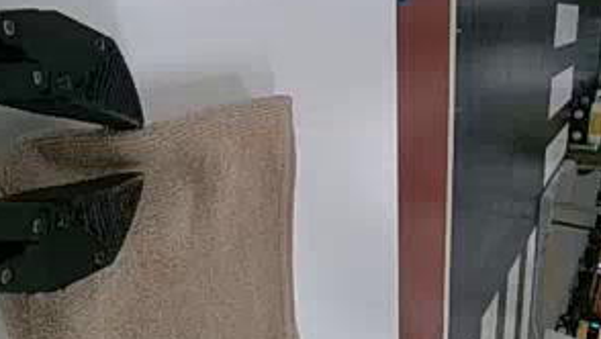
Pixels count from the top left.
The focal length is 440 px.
How far away does the point at [463, 70] sit from the point where this was shot (cm)? Approx. 306.3 cm.
What's the z-distance of the point at [571, 299] from the camera (cm)? Approx. 962.5 cm.
How far from the camera would you say the point at [301, 47] is (cm)? Approx. 32.3 cm.
Find the distance between the point at [371, 197] and the camera. Use cm. Approx. 43.5 cm.
the depth at the point at [344, 282] (cm)? Approx. 41.5 cm.
Tell me the distance from the camera to the point at [569, 166]. Use cm. Approx. 756.8 cm.
Estimate the distance that separates the point at [344, 282] and the point at [463, 70]. Use cm. Approx. 297.1 cm.
Checking: how far is the point at [260, 158] from my camera right now (cm)? Approx. 28.6 cm.
